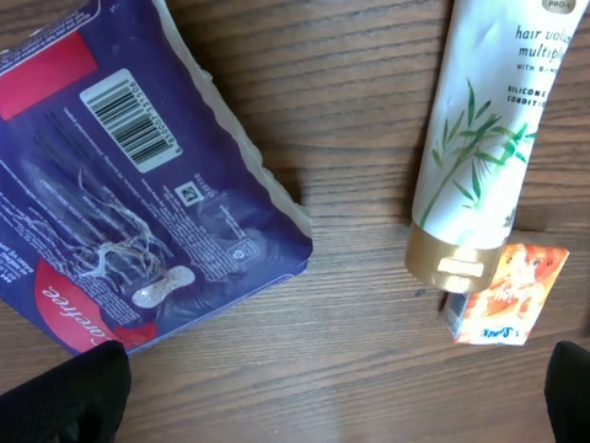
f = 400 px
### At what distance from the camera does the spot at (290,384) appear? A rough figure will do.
The spot at (290,384) sits about 12 inches away.

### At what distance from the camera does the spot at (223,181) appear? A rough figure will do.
The spot at (223,181) sits about 6 inches away.

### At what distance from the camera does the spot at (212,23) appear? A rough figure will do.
The spot at (212,23) sits about 7 inches away.

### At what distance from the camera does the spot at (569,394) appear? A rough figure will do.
The spot at (569,394) sits about 3 inches away.

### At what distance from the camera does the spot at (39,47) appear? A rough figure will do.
The spot at (39,47) sits about 5 inches away.

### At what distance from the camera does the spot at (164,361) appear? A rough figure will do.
The spot at (164,361) sits about 11 inches away.

